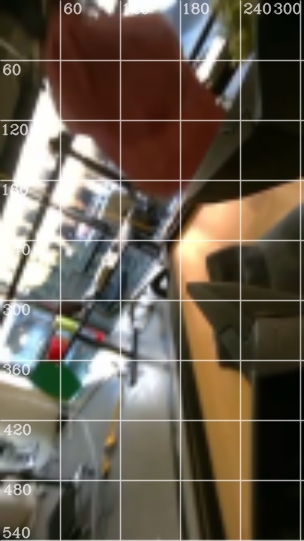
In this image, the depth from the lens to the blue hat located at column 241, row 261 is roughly 0.4 meters.
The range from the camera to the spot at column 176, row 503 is 1.6 meters.
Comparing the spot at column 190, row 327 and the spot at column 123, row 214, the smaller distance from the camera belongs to the spot at column 190, row 327.
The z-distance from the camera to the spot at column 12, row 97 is 2.9 meters.
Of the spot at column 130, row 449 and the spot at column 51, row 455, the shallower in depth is the spot at column 130, row 449.
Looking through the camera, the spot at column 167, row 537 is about 1.6 meters away.
